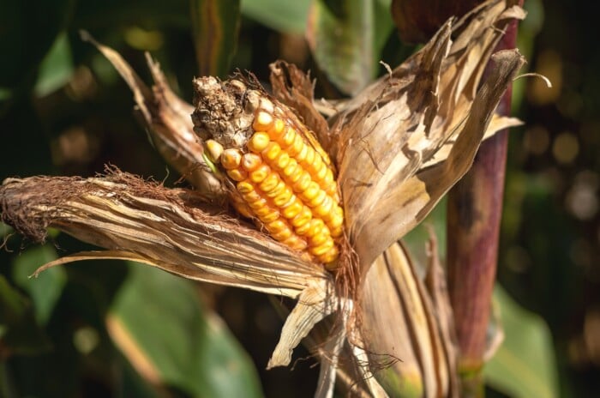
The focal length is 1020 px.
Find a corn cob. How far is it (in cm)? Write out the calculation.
Pixel: (271, 166)
Edges: (204, 77), (338, 256)
Size in pixels = sqrt((338 - 204)^2 + (256 - 77)^2) = 224 px
Actual size: about 11.5 cm
Distance = focal length * actual size / size in pixels = 1020 * 11.5 / 224 = 52.4 cm
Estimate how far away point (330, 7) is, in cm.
70.7
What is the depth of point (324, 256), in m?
0.569
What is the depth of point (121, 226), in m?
0.554
